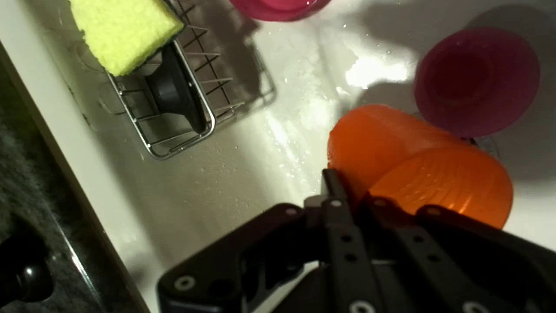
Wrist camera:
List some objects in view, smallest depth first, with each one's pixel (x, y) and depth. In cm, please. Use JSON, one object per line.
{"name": "yellow sponge", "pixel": [121, 34], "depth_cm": 21.3}
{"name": "black sink stopper", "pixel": [173, 91], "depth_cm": 24.2}
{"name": "pink bowl", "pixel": [477, 81], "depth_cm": 28.7}

